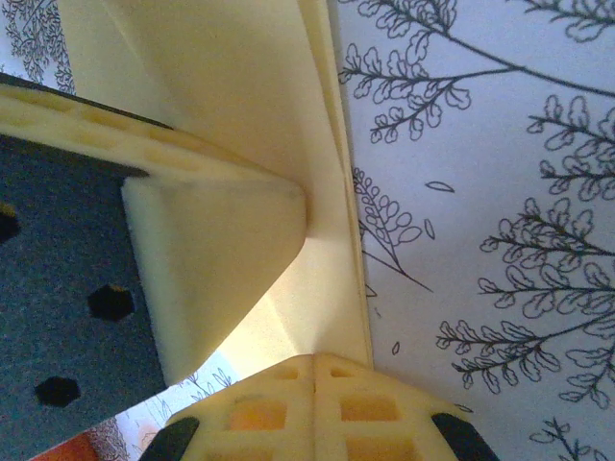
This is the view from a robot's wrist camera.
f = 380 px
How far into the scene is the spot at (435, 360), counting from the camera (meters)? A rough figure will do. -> 0.08 meters
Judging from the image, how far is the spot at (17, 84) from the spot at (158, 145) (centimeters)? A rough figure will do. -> 3 centimeters
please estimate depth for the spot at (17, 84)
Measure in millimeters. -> 74 millimeters
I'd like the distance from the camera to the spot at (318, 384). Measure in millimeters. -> 74 millimeters
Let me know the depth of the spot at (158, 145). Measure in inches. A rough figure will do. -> 3 inches
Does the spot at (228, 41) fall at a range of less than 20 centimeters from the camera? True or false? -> True
